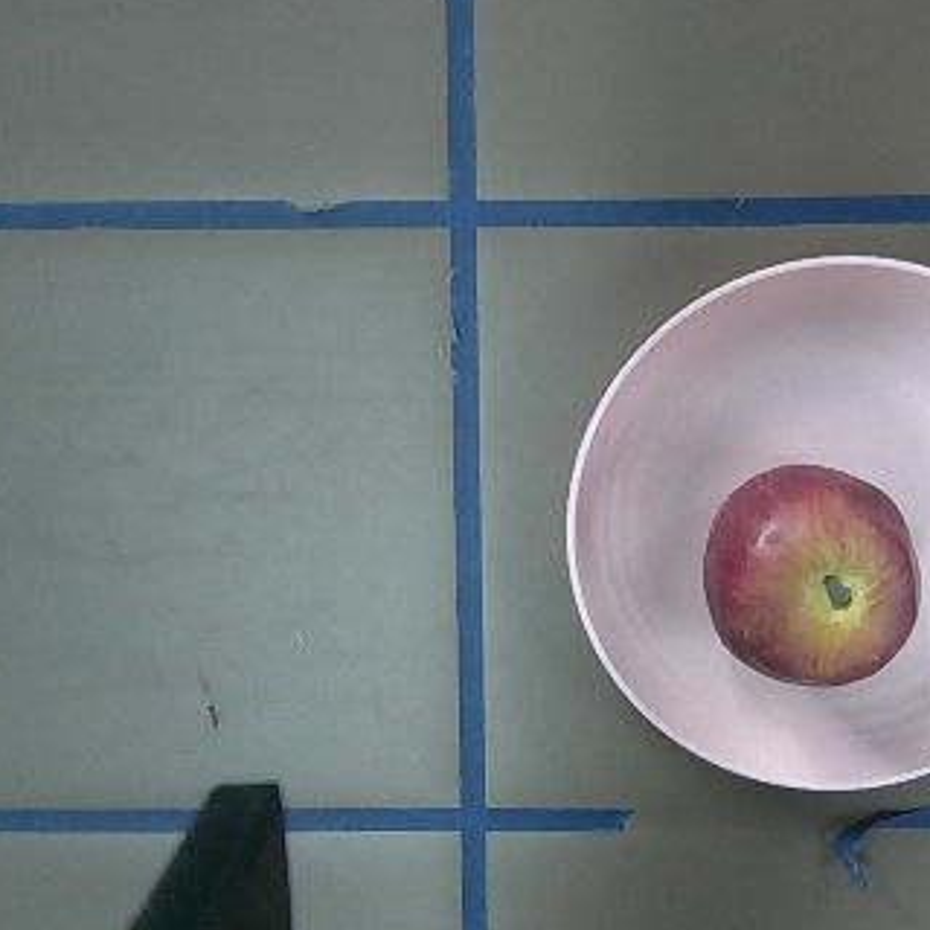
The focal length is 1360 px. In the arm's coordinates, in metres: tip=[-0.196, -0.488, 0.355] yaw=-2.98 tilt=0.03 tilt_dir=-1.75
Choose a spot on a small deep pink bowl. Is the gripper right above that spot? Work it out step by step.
Small deep pink bowl: at (882, 373)
Going straight down, the gripper lands at: (636, 433)
Error right in the image: about 0.089 m
Error up in the image: about 0.020 m
Image right, in the arm's axes = (cos(yaw), sin(yaw)) = (cos(-2.98), sin(-2.98)) = (-0.987, -0.161)
Image up, in the arm's axes = (-sin(yaw), cos(yaw)) = (0.161, -0.987)
Move = error right * image right + error up * image up = 0.089 * (-0.987, -0.161) + 0.020 * (0.161, -0.987) = (-0.085, -0.034) m
New position = tip + move = (-0.196, -0.488) + (-0.085, -0.034) = (-0.281, -0.522) m
Distance to move = sqrt((-0.085)^2 + (-0.034)^2) = 0.092 m
Lined up (within 0.02 m)? 0.092 >= 0.02, so no
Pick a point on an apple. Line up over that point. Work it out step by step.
Apple: at (812, 571)
Going straight down, the gripper lands at: (636, 433)
Error right in the image: about 0.056 m
Error up in the image: about -0.037 m
Image right, in the arm's axes = (cos(yaw), sin(yaw)) = (cos(-2.98), sin(-2.98)) = (-0.987, -0.161)
Image up, in the arm's axes = (-sin(yaw), cos(yaw)) = (0.161, -0.987)
Move = error right * image right + error up * image up = 0.056 * (-0.987, -0.161) + (-0.037) * (0.161, -0.987) = (-0.061, 0.028) m
New position = tip + move = (-0.196, -0.488) + (-0.061, 0.028) = (-0.257, -0.460) m
Distance to move = sqrt((-0.061)^2 + 0.028^2) = 0.067 m
Lined up already (within 0.02 m)? 0.067 >= 0.02, so no
